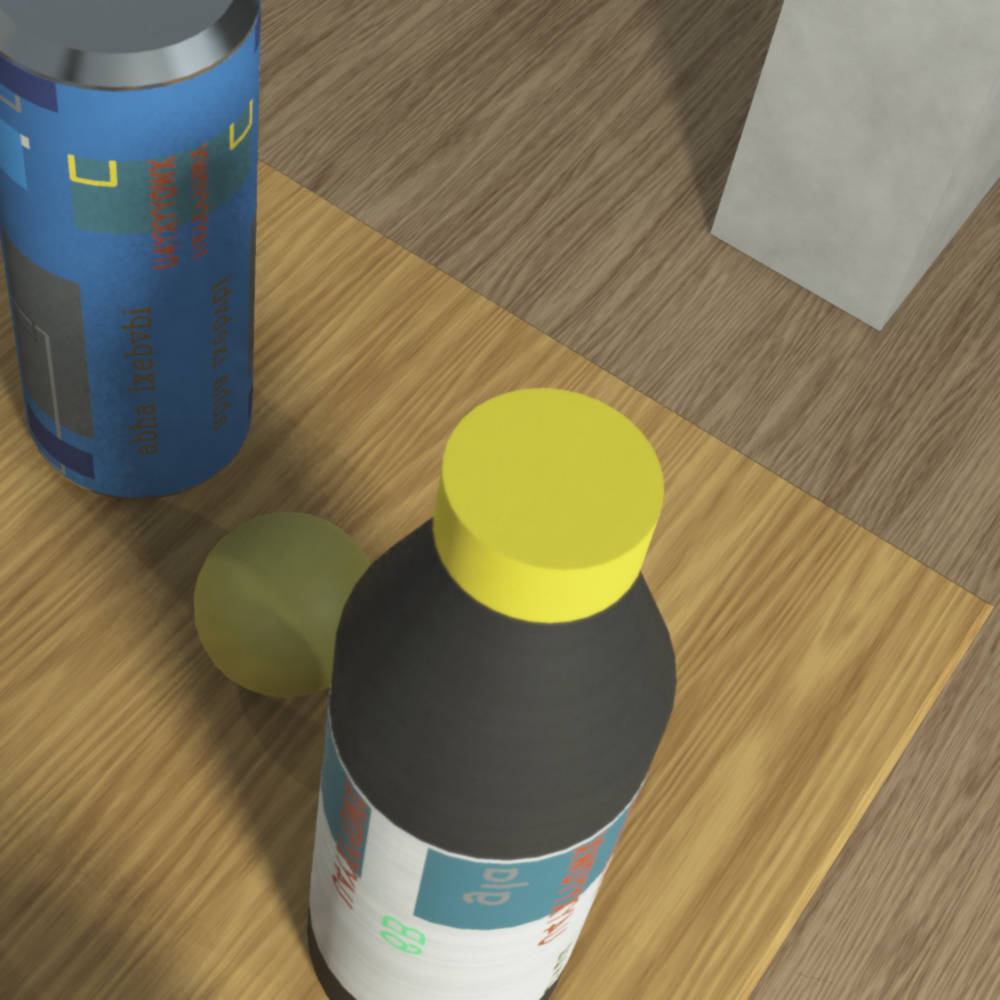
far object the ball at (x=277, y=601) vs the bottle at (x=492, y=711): ball
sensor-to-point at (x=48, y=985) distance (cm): 35.2
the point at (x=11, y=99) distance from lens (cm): 32.3
